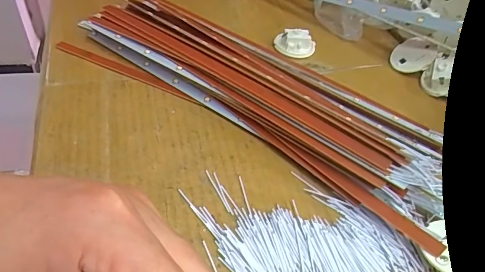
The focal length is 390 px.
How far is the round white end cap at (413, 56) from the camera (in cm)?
35.3
